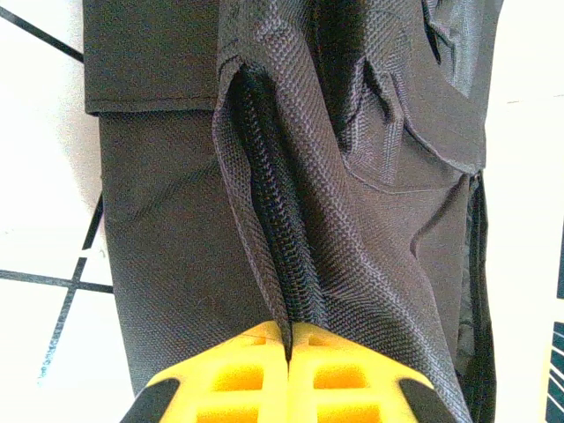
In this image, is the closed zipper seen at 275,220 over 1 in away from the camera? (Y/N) Y
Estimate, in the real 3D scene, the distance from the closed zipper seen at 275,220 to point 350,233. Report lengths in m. 0.019 m
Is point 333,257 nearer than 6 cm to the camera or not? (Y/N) N
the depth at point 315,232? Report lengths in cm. 8.8 cm
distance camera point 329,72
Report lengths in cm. 12.8 cm
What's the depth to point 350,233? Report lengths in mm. 85 mm
